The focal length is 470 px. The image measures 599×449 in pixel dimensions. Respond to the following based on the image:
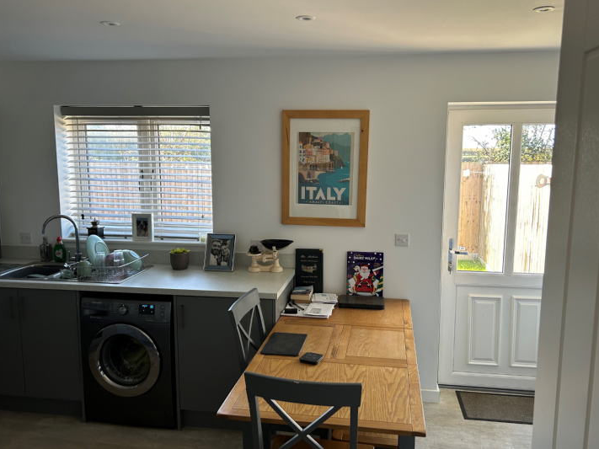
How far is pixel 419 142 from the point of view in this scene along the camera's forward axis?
316 cm

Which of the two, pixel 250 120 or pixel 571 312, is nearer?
pixel 571 312

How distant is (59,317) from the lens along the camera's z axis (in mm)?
2986

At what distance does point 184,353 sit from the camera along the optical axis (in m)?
2.89

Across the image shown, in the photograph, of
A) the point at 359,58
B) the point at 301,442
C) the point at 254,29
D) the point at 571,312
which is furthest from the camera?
the point at 359,58

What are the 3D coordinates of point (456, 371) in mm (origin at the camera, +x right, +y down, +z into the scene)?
(1165, 1089, 3473)

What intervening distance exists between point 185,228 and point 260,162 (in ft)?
2.64

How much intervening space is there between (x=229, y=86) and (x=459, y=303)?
2.28 meters

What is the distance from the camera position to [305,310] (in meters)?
2.96

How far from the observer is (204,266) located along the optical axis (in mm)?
3351

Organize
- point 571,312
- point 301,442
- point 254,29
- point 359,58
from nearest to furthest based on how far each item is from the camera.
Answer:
point 571,312 → point 301,442 → point 254,29 → point 359,58

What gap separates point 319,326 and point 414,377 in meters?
0.78

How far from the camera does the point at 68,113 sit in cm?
357

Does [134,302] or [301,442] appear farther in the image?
[134,302]

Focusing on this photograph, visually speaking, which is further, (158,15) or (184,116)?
(184,116)

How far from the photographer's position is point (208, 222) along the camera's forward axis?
3.58 meters

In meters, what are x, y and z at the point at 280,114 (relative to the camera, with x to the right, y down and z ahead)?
(-0.13, -0.76, 3.28)

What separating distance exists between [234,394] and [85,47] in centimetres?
241

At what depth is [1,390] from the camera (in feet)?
10.3

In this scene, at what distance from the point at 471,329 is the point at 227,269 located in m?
1.83

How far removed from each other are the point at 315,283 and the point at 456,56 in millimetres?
1797

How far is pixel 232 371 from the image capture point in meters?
2.87

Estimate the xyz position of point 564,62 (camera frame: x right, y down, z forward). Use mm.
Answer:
(516, -315, 908)
